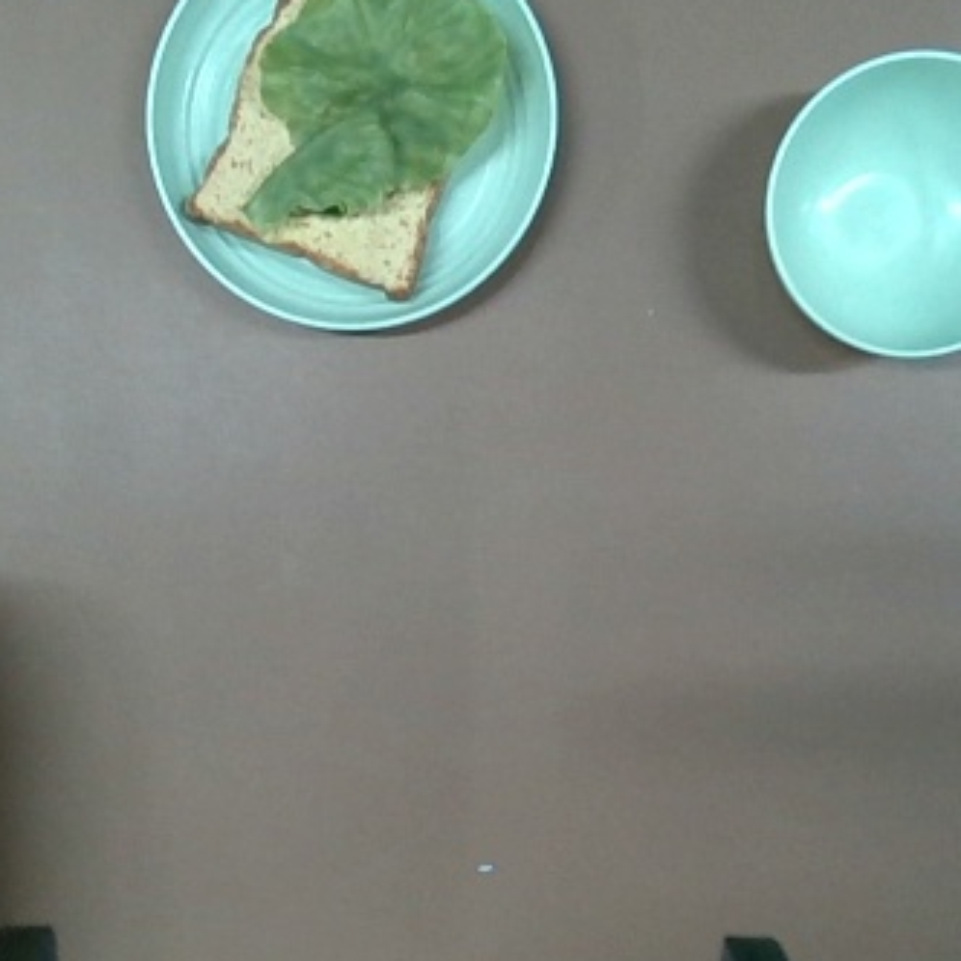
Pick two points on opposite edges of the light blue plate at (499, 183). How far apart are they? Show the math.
Real size: about 19.9 cm
Edge pixels: (146, 118), (557, 118)
Size in the image = 557 - 146 = 411 px
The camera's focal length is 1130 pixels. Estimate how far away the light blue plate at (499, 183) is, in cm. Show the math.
Distance = focal length * real size / size in the image = 1130 * 19.9 / 411 = 54.7 cm
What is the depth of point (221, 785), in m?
0.600
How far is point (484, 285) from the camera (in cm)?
56.4
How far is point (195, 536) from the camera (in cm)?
58.5
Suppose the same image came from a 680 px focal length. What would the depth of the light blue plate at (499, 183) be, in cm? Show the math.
Distance = focal length * real size / size in the image = 680 * 19.9 / 411 = 32.9 cm
